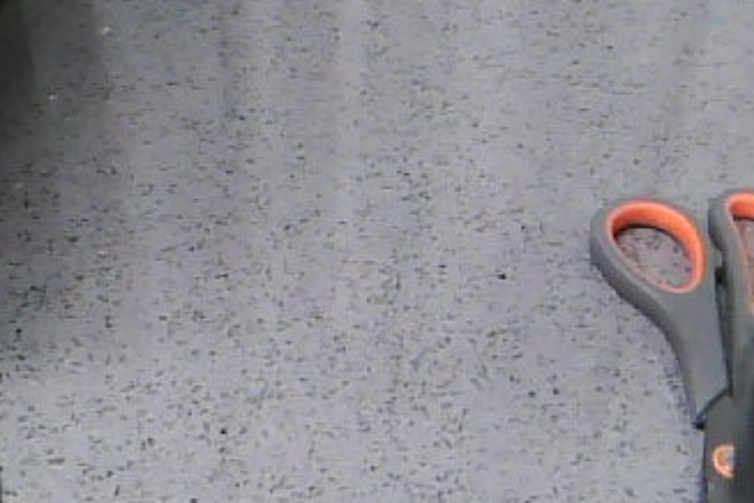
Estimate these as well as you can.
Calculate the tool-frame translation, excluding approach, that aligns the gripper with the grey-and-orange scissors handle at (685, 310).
10.4 cm to the right; 11.4 cm down
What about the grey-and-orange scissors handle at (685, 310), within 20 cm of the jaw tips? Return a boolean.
False
